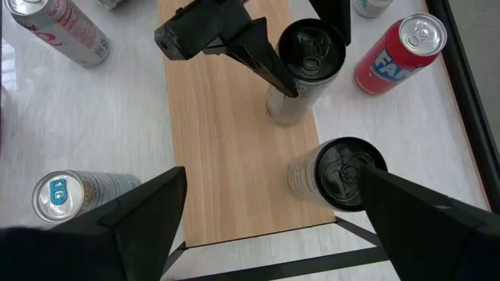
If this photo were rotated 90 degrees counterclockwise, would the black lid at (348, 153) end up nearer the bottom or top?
top
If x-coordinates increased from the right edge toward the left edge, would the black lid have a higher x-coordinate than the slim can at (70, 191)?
no
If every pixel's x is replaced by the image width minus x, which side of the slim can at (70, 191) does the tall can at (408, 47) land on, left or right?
left
